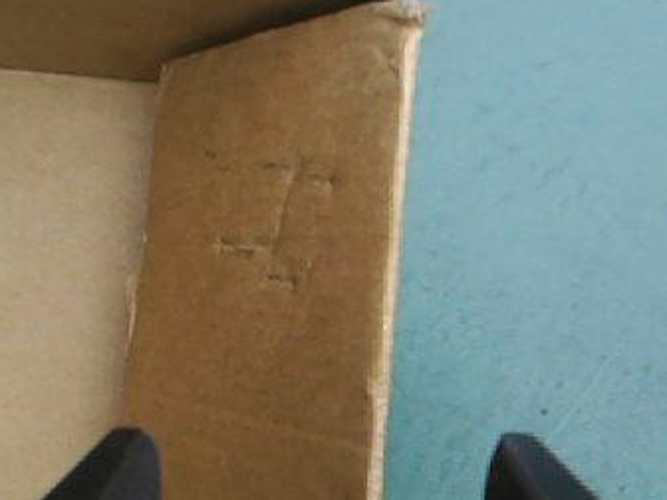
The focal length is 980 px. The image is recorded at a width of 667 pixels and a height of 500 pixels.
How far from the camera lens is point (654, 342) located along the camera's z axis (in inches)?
11.66

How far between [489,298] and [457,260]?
15 millimetres

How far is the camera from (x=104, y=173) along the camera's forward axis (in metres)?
0.296

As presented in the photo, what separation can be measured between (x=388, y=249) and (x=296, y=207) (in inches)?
1.24

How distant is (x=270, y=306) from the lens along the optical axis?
0.711ft

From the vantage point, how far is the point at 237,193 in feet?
0.769

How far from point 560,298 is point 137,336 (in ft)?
0.412

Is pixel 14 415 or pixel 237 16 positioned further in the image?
pixel 14 415

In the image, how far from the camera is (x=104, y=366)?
287mm

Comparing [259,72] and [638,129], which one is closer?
[259,72]

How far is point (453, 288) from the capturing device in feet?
0.972

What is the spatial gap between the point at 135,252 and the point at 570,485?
8.16 inches

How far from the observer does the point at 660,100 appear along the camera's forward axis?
30.7 centimetres

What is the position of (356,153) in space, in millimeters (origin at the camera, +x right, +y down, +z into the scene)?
(5, -20, 200)

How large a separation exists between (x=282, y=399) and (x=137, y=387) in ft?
0.242

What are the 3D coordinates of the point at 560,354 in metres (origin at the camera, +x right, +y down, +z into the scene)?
(0.068, 0.031, 0.295)

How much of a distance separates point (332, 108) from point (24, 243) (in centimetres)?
12.8

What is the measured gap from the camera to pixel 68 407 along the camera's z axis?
0.284m

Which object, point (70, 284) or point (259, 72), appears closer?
point (259, 72)

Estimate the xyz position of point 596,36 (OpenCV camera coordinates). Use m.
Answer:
(0.082, -0.067, 0.309)

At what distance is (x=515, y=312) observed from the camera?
0.971 ft
